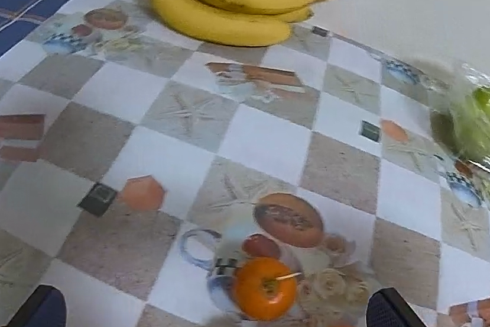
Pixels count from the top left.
[request] Once the image is turned upside down by a half-turn rotation, is the smaller orange at (x=264, y=292) on the left or right of the green fruit at (x=484, y=96)?
[reply] right
[request] To wedge a folded napkin into the gap between the smaller orange at (x=264, y=292) and the green fruit at (x=484, y=96), which side of the smaller orange at (x=264, y=292) should it go against, from the camera's view: left or right?
[reply] right
[request] If both were the same real size, which would look smaller in the photo: the smaller orange at (x=264, y=292) or the green fruit at (x=484, y=96)?
[reply] the green fruit
[request] If you set aside whichever of the green fruit at (x=484, y=96) and the smaller orange at (x=264, y=292) is farther from the camera, is the green fruit at (x=484, y=96) what remains?
[reply] no
